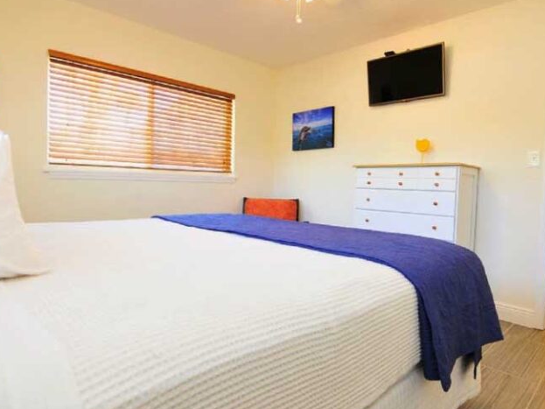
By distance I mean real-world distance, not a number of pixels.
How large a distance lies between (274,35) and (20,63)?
7.01ft

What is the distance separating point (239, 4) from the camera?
2.81 meters

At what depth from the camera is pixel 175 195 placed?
350 centimetres

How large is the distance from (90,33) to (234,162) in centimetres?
182

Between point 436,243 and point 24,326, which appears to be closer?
point 24,326

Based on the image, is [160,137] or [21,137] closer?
[21,137]

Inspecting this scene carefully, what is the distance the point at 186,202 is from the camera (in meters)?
3.59

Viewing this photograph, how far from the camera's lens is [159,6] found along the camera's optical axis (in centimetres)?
284

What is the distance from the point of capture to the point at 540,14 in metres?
2.66

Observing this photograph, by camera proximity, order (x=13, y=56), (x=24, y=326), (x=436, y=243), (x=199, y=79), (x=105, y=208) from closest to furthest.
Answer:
(x=24, y=326) → (x=436, y=243) → (x=13, y=56) → (x=105, y=208) → (x=199, y=79)

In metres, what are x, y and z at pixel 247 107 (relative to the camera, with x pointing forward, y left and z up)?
(4.12, 0.30, 1.13)

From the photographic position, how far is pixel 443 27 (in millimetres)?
3078

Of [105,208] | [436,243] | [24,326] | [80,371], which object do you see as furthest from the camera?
[105,208]

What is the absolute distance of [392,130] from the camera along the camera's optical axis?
11.2 ft

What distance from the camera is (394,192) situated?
9.59 ft

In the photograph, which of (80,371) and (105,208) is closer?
(80,371)

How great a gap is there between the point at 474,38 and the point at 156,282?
3.19 m

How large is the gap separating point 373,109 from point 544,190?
155 cm

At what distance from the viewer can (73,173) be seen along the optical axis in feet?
9.32

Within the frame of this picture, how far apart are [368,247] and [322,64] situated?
3114mm

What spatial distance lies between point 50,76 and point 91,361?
117 inches

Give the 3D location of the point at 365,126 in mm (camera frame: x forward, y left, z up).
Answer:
(3592, -918, 775)

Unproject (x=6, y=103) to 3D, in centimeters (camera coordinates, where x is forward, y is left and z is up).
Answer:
(253, 195, 74)
